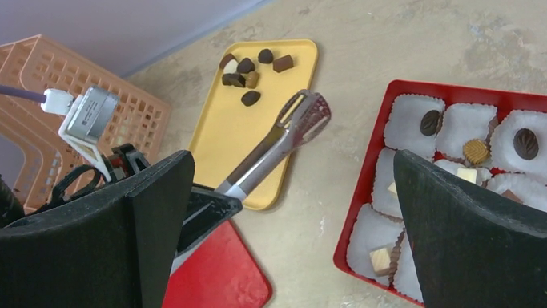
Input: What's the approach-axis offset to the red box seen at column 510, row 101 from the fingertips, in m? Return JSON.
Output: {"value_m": 0.193}
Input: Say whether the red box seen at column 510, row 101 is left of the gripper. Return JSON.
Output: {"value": false}
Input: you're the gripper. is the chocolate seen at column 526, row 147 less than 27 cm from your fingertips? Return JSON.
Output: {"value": false}
